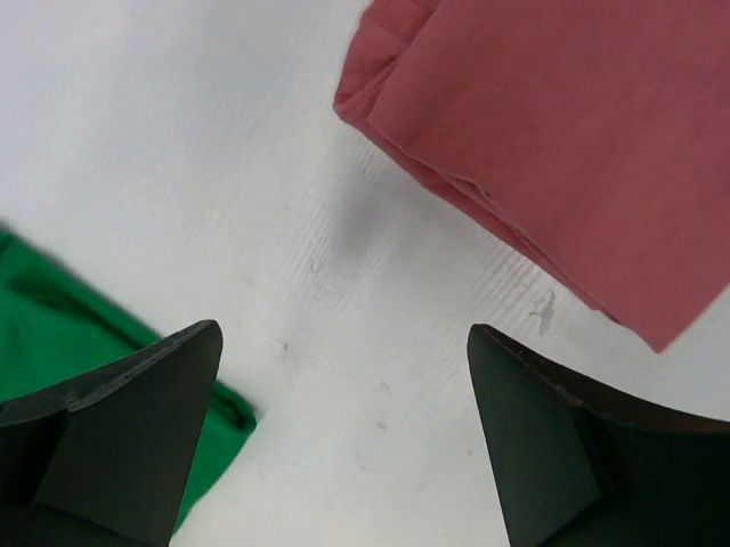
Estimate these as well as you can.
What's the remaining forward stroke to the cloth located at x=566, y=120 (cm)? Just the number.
11.1
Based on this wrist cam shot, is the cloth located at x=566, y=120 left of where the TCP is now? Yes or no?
No.
